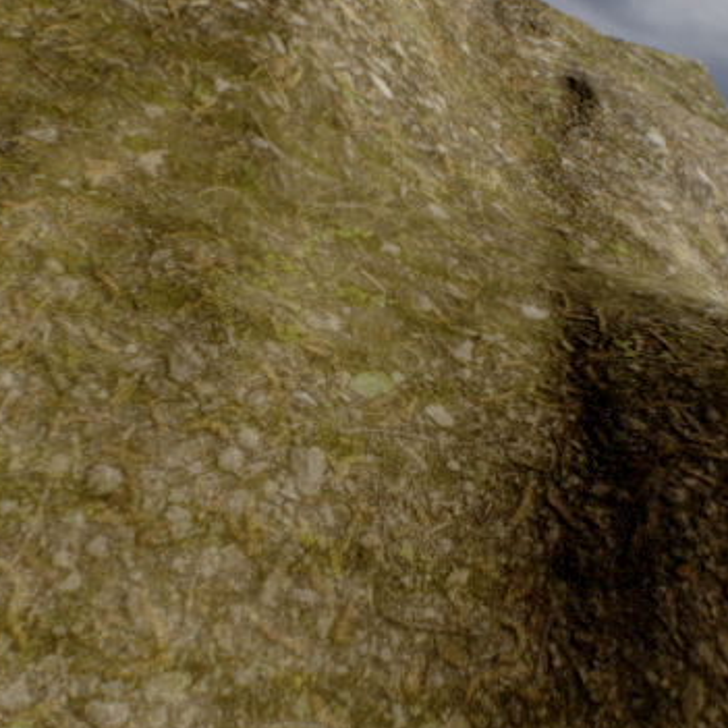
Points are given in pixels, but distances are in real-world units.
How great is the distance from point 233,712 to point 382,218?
18.2 metres

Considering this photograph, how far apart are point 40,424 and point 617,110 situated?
145 ft

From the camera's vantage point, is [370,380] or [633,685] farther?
[370,380]

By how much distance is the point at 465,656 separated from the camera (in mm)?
17269

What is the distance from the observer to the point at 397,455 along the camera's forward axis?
2007 centimetres

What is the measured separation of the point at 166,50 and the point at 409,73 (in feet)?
45.2

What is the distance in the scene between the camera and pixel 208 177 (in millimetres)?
23977

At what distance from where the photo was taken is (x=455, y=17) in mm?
46369

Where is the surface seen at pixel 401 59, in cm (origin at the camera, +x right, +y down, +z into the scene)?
(216, -1681, 3542)

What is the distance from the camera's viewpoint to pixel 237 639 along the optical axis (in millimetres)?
16122

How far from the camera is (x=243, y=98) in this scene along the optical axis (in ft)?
87.4

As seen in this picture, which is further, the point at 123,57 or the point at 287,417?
the point at 123,57

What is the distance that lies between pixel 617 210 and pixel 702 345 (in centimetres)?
1535

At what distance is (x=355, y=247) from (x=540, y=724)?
1649cm

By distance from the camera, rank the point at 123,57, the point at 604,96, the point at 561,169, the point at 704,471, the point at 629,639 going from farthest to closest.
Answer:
the point at 604,96
the point at 561,169
the point at 123,57
the point at 704,471
the point at 629,639

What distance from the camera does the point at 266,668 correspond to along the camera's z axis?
16034mm

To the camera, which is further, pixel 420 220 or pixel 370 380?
pixel 420 220

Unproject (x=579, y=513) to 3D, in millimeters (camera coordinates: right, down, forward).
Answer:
(6410, 4340, 19232)

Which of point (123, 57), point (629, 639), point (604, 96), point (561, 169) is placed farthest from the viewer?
point (604, 96)

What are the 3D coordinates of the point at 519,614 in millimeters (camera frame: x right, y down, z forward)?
(4242, 6651, 17838)

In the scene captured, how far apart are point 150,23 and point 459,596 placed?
2505cm

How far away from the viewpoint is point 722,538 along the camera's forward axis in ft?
60.3

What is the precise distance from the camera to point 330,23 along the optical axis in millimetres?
32529
